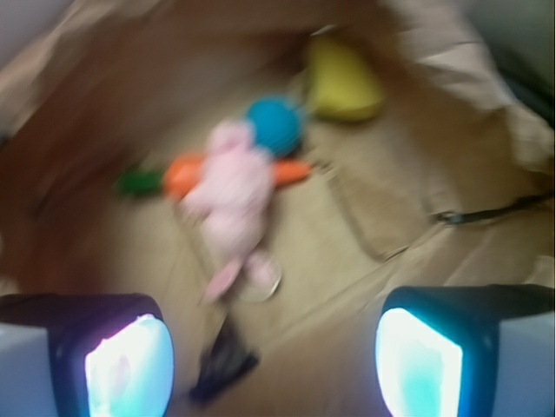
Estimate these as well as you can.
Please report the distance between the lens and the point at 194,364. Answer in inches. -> 7.0 in
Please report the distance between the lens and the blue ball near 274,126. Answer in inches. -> 7.0 in
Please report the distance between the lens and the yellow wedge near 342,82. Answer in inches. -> 7.1 in
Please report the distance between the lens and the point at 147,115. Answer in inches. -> 8.0 in
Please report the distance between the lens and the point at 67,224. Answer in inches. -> 7.7 in
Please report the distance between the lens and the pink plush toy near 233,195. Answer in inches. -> 6.0 in
